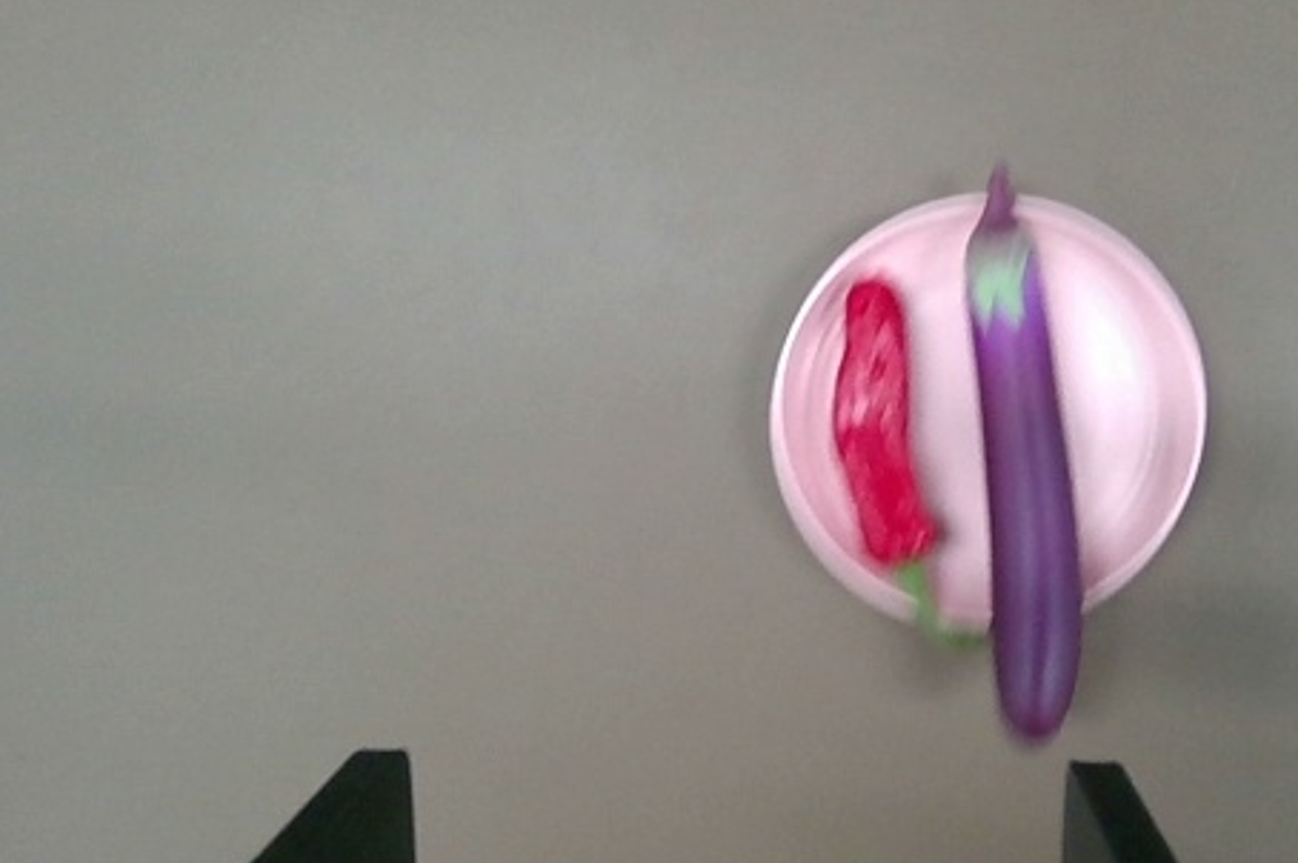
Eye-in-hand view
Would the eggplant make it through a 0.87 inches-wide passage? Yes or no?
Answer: No
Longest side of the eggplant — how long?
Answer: 10.1 inches
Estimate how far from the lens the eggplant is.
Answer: 18.9 inches
